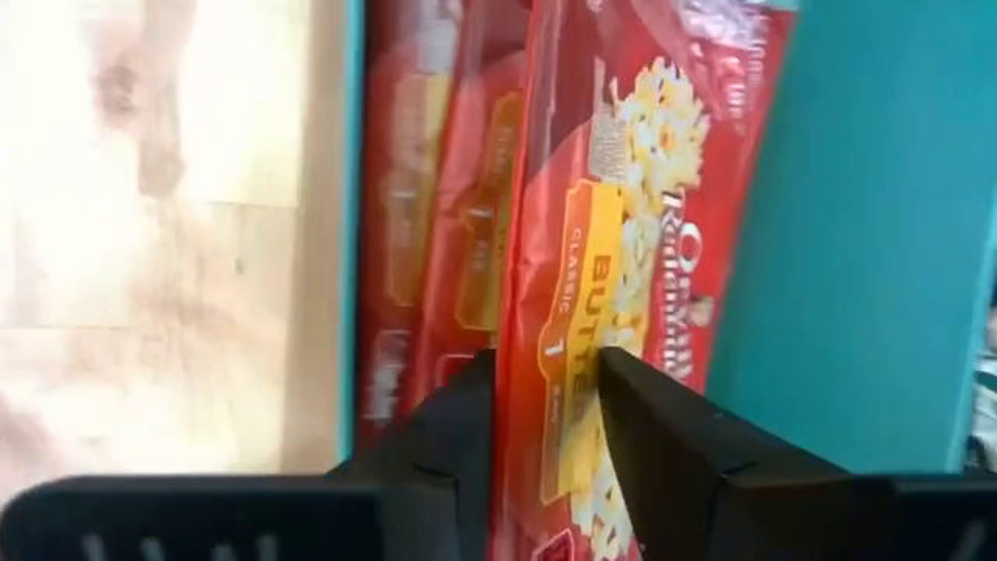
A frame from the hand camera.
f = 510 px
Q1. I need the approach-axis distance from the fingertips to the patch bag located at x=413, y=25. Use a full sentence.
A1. The along-axis distance from the fingertips to the patch bag located at x=413, y=25 works out to 4.7 centimeters.

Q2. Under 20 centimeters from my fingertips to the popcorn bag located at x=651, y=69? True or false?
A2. True.

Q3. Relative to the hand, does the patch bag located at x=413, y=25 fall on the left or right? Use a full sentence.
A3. The side of the gripper that the patch bag located at x=413, y=25 is on is the left.

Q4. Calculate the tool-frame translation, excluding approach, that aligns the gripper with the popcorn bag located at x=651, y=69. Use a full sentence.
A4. The in-plane displacement from the gripper axis to the popcorn bag located at x=651, y=69 amounts to 2.4 centimeters to the right and 6.2 centimeters up.

